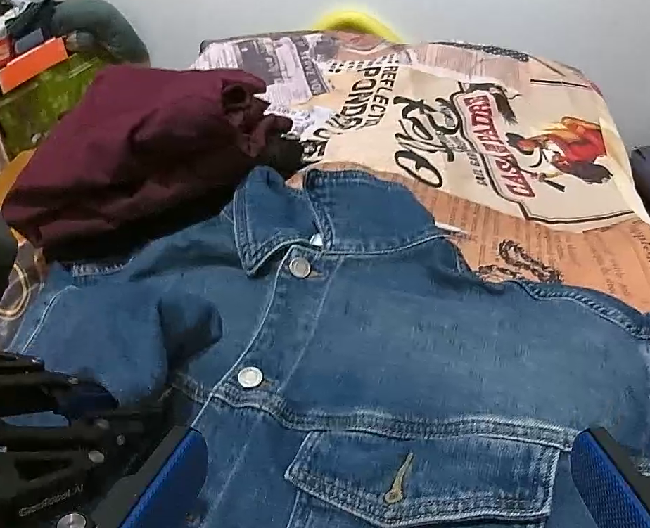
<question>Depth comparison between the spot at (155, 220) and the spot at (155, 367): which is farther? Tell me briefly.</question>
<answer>The spot at (155, 220), by depth.</answer>
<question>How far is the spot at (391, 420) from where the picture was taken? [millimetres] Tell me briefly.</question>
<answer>Around 208mm.</answer>
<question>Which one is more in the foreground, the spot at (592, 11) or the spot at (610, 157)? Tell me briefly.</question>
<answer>Closer: the spot at (610, 157)</answer>
